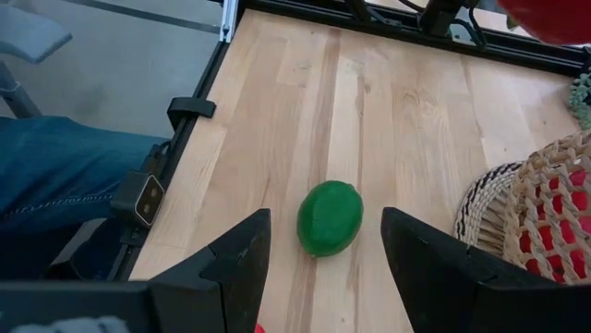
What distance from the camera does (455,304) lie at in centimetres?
6.4

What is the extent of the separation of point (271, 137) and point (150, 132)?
1.133 metres

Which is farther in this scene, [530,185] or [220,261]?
[530,185]

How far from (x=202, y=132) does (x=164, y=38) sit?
1.587 meters

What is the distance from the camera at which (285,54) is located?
499 mm

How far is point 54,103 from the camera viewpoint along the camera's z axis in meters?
1.362

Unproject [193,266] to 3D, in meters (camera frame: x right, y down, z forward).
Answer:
(-0.022, 0.021, 0.063)

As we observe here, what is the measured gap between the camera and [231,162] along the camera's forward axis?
0.375 m

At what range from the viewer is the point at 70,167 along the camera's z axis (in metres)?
0.455

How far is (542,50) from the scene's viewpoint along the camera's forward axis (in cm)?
58.2

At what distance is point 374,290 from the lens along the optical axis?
31.6 centimetres

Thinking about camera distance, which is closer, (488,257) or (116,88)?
(488,257)

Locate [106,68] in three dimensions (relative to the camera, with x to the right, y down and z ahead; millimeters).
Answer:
(-972, -507, 1512)

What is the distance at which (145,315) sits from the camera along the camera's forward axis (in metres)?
0.036

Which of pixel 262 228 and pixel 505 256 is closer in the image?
pixel 262 228

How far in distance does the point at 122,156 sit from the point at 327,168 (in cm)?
32.8

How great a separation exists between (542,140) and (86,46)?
1969 mm

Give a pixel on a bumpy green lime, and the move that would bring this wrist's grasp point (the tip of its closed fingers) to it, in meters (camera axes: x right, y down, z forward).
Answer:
(330, 217), offset (0.023, 0.031, 0.192)

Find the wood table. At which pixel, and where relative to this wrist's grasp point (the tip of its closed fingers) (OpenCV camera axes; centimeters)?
[370,120], offset (9.9, -8.9, 33.5)
